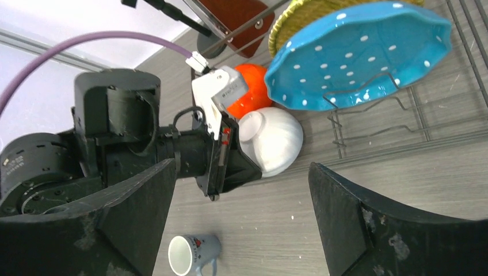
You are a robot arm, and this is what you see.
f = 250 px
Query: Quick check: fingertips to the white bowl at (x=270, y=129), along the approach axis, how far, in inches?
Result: 6.6 inches
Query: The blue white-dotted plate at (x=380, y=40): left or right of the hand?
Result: Right
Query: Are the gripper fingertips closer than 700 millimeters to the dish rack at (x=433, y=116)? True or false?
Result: True
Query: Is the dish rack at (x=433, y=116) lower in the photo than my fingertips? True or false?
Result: False
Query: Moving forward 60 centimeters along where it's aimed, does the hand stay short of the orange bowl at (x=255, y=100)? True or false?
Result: False
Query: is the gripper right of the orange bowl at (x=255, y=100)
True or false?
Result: False
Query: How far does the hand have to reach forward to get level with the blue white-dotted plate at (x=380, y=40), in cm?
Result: 15.8 centimeters
